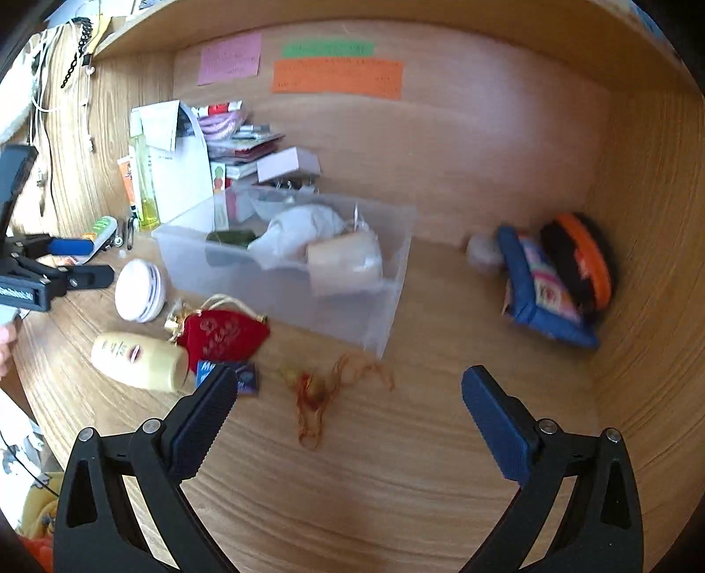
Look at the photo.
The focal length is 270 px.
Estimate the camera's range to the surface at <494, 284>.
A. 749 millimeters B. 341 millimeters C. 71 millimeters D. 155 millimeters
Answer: B
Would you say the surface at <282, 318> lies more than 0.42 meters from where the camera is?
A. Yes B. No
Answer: B
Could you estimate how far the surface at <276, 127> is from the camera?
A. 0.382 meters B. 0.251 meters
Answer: A
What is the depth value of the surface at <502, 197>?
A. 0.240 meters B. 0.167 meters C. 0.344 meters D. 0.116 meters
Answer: C
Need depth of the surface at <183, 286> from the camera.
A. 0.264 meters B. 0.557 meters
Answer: A
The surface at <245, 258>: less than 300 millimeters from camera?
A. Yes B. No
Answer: A
